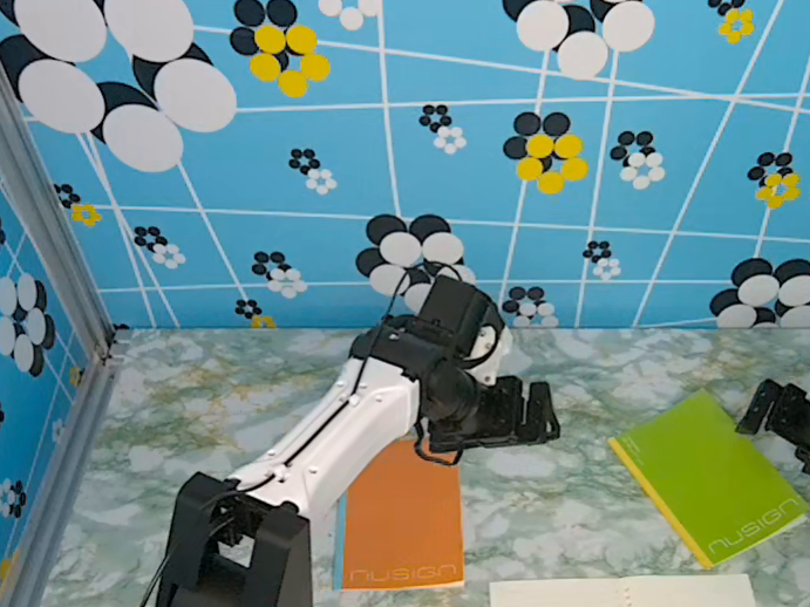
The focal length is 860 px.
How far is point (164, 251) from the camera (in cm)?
116.1
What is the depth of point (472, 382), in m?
0.84
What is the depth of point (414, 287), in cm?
121.6
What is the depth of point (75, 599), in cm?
98.1
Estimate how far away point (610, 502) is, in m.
1.06
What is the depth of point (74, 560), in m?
1.01
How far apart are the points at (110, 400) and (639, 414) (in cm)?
71.5
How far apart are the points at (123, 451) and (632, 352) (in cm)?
69.5
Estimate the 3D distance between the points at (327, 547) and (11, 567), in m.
0.39
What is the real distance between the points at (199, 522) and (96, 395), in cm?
72.5
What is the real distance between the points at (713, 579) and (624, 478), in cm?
16.3
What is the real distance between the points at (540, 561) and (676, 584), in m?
0.16
